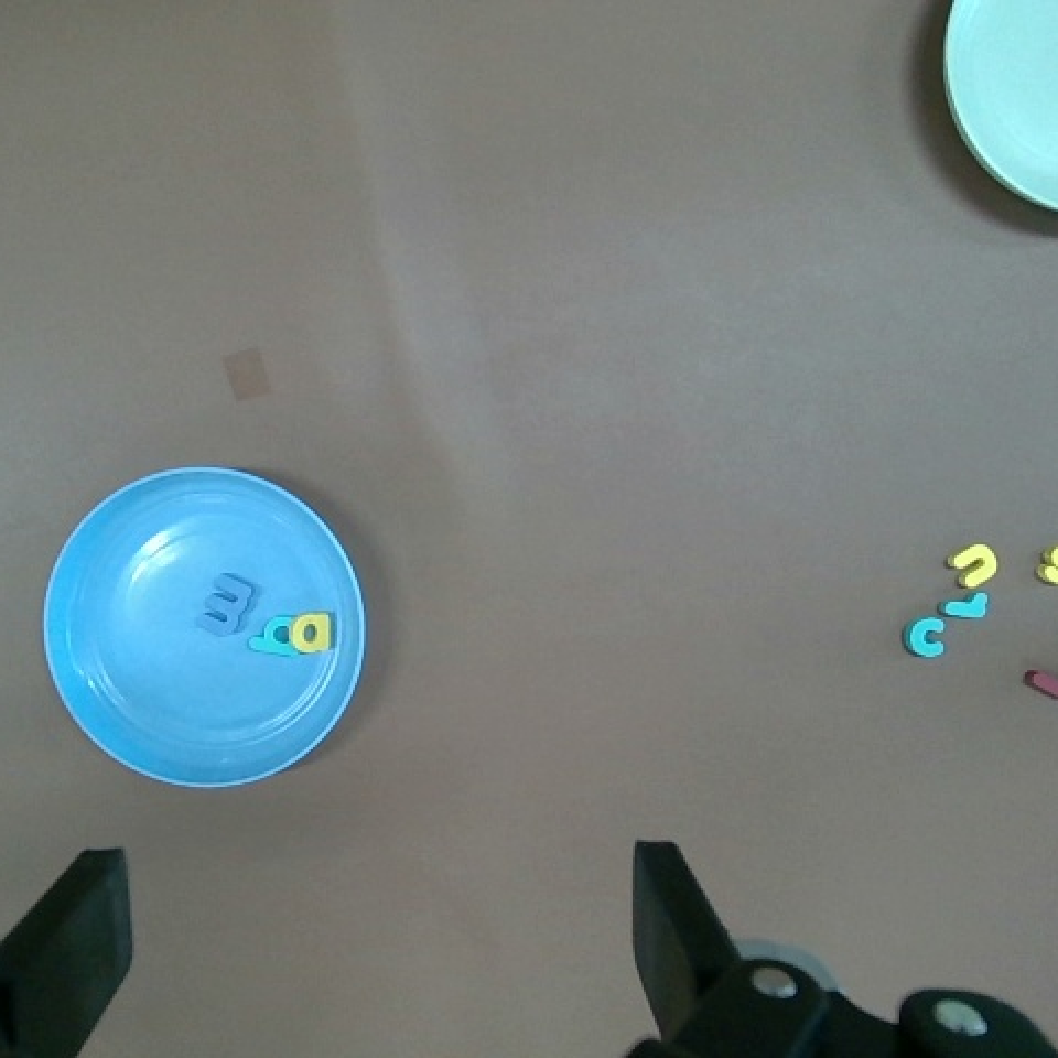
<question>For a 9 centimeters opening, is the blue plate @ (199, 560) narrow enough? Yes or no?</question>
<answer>No</answer>
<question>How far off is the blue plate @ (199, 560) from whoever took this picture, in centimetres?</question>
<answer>53.8</answer>
